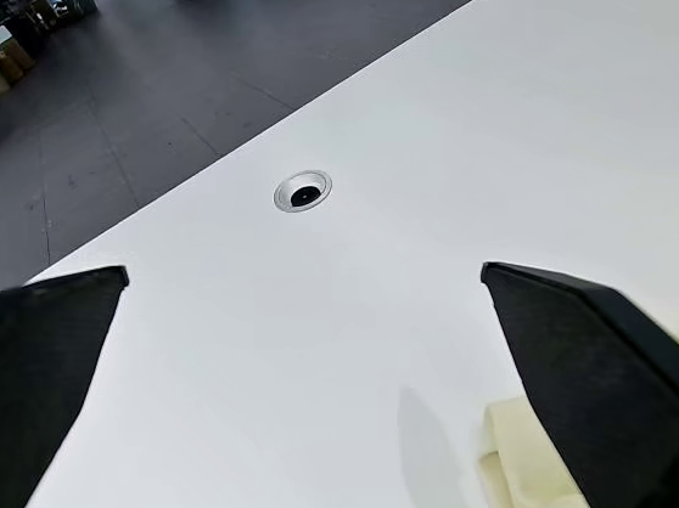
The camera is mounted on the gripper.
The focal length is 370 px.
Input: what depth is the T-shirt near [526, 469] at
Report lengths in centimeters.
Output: 17.5 cm.
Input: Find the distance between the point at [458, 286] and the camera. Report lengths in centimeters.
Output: 25.9 cm.
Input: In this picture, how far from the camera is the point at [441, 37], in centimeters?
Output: 54.8 cm.
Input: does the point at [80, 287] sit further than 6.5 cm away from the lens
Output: Yes.
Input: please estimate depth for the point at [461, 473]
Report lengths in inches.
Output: 7.2 in.
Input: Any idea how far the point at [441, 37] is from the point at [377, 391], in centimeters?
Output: 52.8 cm.
